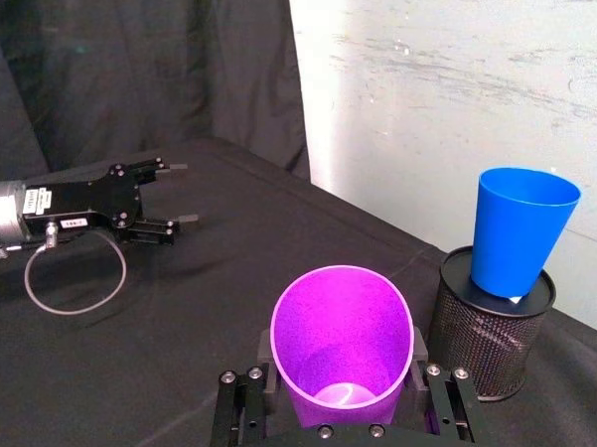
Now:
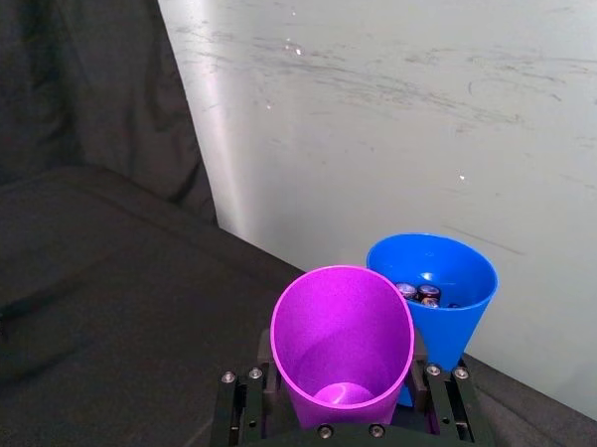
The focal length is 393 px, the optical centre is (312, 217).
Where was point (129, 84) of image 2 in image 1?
[257, 75]
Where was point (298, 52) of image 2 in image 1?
[406, 51]
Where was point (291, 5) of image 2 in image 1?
[405, 10]
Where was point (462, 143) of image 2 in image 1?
[556, 137]
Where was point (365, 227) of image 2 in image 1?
[450, 215]
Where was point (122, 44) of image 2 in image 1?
[256, 40]
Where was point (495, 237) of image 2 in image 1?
[581, 228]
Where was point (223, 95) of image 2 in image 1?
[330, 90]
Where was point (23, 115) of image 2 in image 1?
[176, 94]
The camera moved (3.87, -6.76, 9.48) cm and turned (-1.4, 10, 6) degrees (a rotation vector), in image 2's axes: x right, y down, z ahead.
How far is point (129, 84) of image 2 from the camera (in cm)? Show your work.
In image 1: (257, 75)
Lens distortion: small
Without the rotation = (257, 75) rotated by (1.4, -10, -6) degrees = (168, 68)
Shift in x = 168 - 129 = 39 px
Pixels from centre = 168 - 312 = -144 px
Depth = (focal length · move right - pixels from centre · move ahead) / shift = (393 · 3.87 - (-144) · 9.48) / 39 = (1520.91 - (-1365.12)) / 39 = 2886.03 / 39 = 74.0 cm
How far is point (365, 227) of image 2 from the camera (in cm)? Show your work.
In image 1: (450, 215)
Lens distortion: small
Without the rotation = (450, 215) rotated by (1.4, -10, -6) degrees = (375, 195)
Shift in y = 195 - 227 = -32 px
Pixels from centre = 195 - 217 = -22 px
Depth = (focal length · move down - pixels from centre · move ahead) / shift = (393 · (-6.76) - (-22) · 9.48) / (-32) = (-2656.68 - (-208.56)) / (-32) = -2448.12 / (-32) = 76.5 cm
